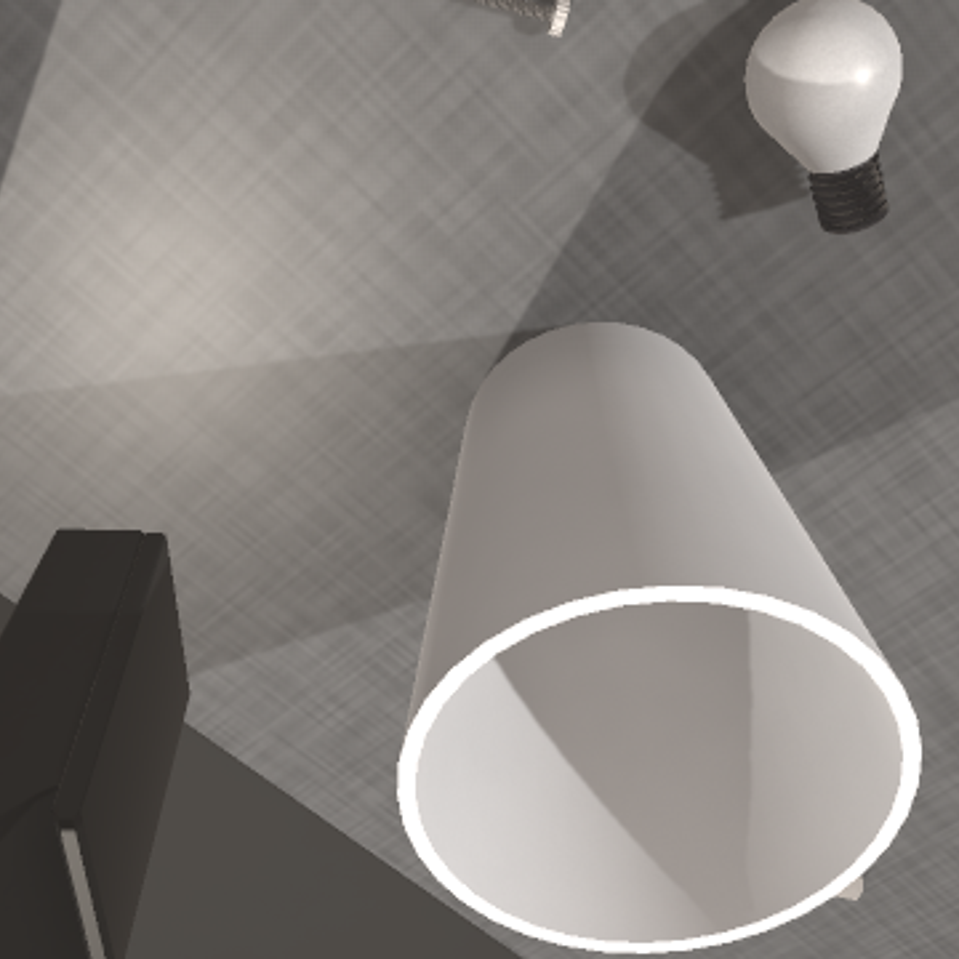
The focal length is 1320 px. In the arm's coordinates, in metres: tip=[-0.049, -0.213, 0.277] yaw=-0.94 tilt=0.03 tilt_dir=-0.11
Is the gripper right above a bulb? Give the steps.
Bulb: at (829, 102)
Spot straight below the gripper: (500, 36)
Error right in the image ~ 0.059 m
Error up in the image ~ -0.005 m
Image right, in the arm's axes = (cos(yaw), sin(yaw)) = (cos(-0.94), sin(-0.94)) = (0.590, -0.808)
Image up, in the arm's axes = (-sin(yaw), cos(yaw)) = (0.808, 0.590)
Move = error right * image right + error up * image up = 0.059 * (0.590, -0.808) + (-0.005) * (0.808, 0.590) = (0.031, -0.051) m
Target = tip + move = (-0.049, -0.213) + (0.031, -0.051) = (-0.018, -0.264) m
Length of the move = sqrt(0.031**2 + (-0.051)**2) = 0.060 m
Lined up (within 0.02 m)? 0.060 >= 0.02, so no
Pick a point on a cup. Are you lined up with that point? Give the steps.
Cup: at (648, 709)
Spot straight below the gripper: (500, 36)
Error right in the image ~ 0.033 m
Error up in the image ~ -0.127 m
Image right, in the arm's axes = (cos(yaw), sin(yaw)) = (cos(-0.94), sin(-0.94)) = (0.590, -0.808)
Image up, in the arm's axes = (-sin(yaw), cos(yaw)) = (0.808, 0.590)
Move = error right * image right + error up * image up = 0.033 * (0.590, -0.808) + (-0.127) * (0.808, 0.590) = (-0.083, -0.102) m
Target = tip + move = (-0.049, -0.213) + (-0.083, -0.102) = (-0.132, -0.315) m
Length of the move = sqrt((-0.083)**2 + (-0.102)**2) = 0.132 m
Lined up (within 0.02 m)? 0.132 >= 0.02, so no
